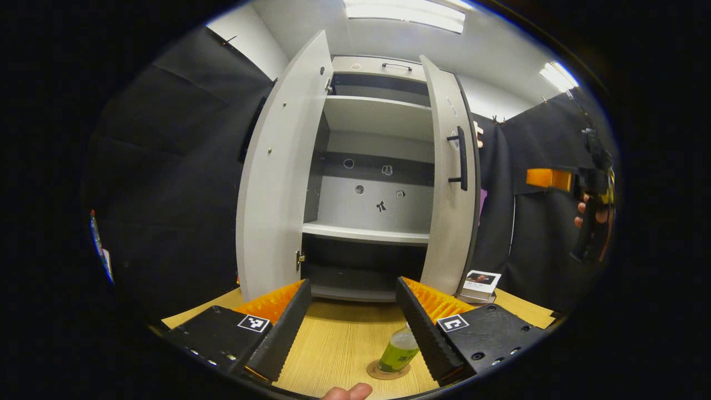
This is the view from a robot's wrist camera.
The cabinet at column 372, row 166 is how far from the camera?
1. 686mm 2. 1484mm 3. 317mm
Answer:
1.
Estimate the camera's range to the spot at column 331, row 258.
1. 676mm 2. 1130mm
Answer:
1.
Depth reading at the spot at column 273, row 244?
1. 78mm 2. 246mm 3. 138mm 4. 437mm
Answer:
2.
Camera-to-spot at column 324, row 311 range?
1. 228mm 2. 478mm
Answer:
2.
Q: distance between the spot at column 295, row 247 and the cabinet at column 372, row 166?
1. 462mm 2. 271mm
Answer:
1.
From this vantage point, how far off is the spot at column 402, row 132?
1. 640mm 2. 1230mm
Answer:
1.
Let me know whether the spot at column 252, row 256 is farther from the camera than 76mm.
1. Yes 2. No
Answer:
1.
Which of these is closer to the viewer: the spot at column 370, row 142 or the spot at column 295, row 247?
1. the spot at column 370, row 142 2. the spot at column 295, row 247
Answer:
2.
